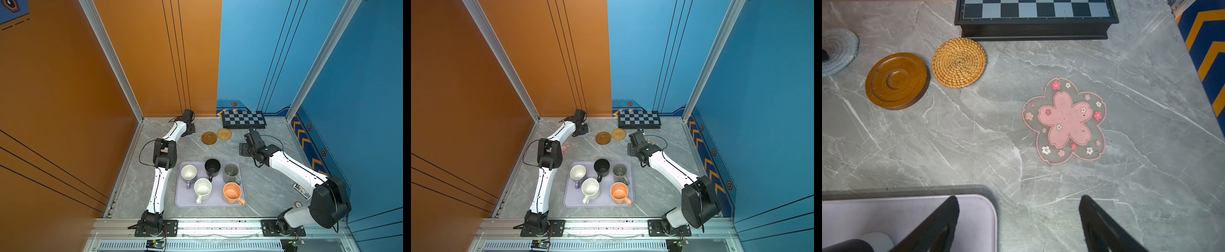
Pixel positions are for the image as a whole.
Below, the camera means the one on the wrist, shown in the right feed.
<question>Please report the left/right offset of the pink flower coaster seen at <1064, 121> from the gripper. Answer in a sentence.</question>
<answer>The lateral shift required before the jaws line up with the pink flower coaster seen at <1064, 121> is 3.3 inches to the right.</answer>
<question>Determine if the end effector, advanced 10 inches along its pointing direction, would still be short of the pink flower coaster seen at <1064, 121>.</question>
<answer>No</answer>
